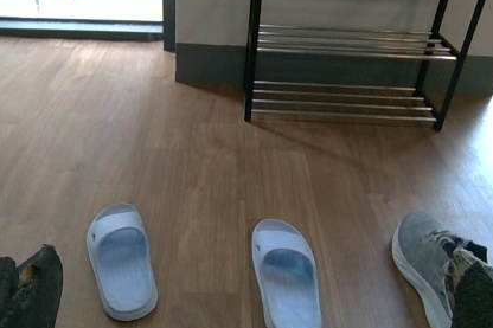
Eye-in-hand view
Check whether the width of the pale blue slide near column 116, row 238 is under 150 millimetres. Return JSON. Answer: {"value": true}
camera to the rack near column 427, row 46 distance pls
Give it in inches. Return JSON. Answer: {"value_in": 49.9}
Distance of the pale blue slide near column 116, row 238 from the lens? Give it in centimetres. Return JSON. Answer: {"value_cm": 76.0}
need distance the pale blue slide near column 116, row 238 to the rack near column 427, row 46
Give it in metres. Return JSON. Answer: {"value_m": 0.995}
